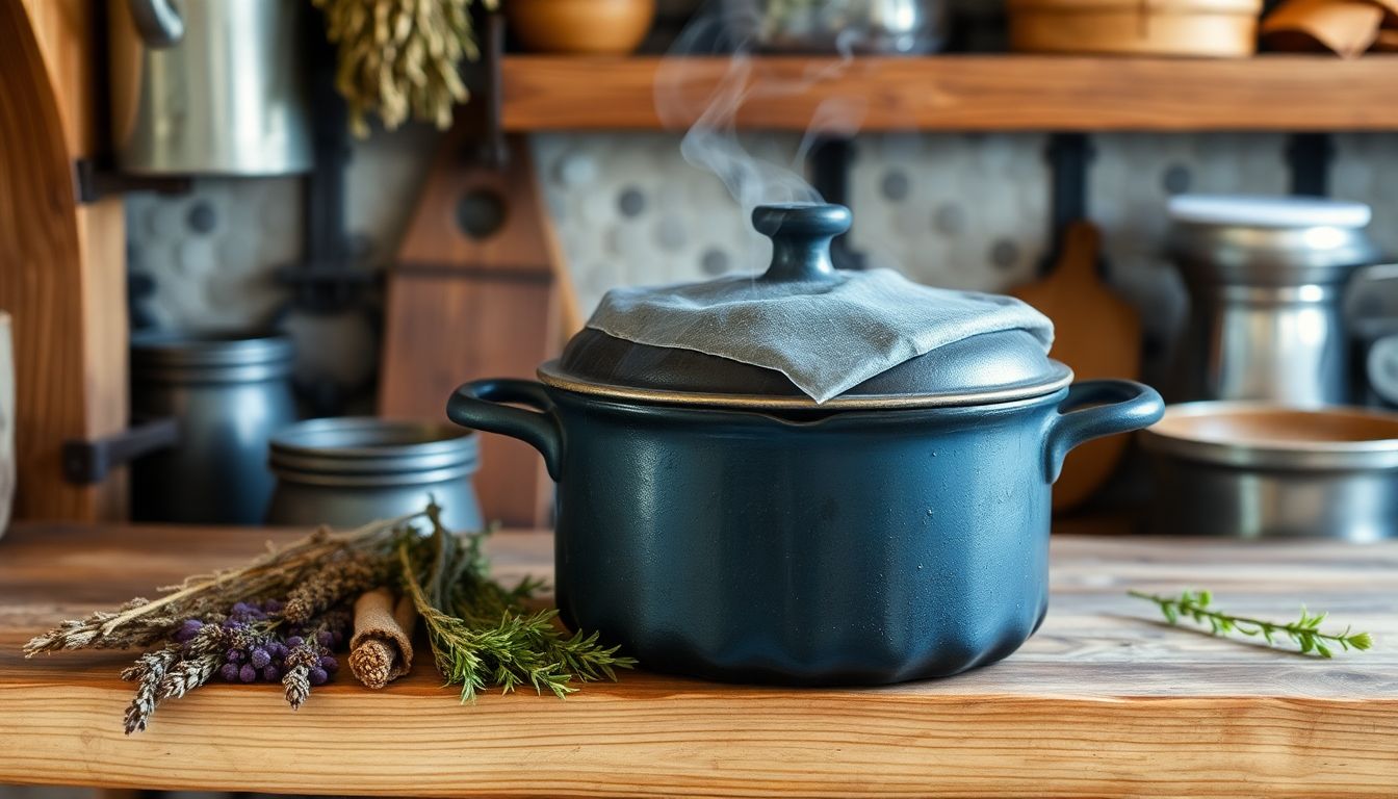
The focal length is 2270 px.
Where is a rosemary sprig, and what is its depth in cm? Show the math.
Pixel: (1259, 627)
Edge pixels: (1130, 593), (1370, 647)
Size in pixels = sqrt((1370 - 1130)^2 + (647 - 593)^2) = 246 px
True size ≈ 12.8 cm
Depth = focal length * true size / size in pixels = 2270 * 12.8 / 246 = 118.1 cm
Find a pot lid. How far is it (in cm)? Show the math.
Pixel: (808, 335)
Edge pixels: (544, 364), (1052, 339)
Size in pixels = sqrt((1052 - 544)^2 + (364 - 339)^2) = 509 px
True size ≈ 23.3 cm
Depth = focal length * true size / size in pixels = 2270 * 23.3 / 509 = 103.9 cm
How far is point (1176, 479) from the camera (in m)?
1.48
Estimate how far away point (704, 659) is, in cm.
105.7
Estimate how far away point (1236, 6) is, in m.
1.57
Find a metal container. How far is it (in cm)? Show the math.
Pixel: (805, 497)
Edge pixels: (447, 413), (1146, 424)
Size in pixels = sqrt((1146 - 447)^2 + (424 - 413)^2) = 699 px
True size ≈ 32.0 cm
Depth = focal length * true size / size in pixels = 2270 * 32.0 / 699 = 103.9 cm
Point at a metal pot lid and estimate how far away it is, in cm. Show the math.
Pixel: (773, 389)
Edge pixels: (539, 372), (1051, 339)
Size in pixels = sqrt((1051 - 539)^2 + (372 - 339)^2) = 513 px
True size ≈ 23.5 cm
Depth = focal length * true size / size in pixels = 2270 * 23.5 / 513 = 104.0 cm
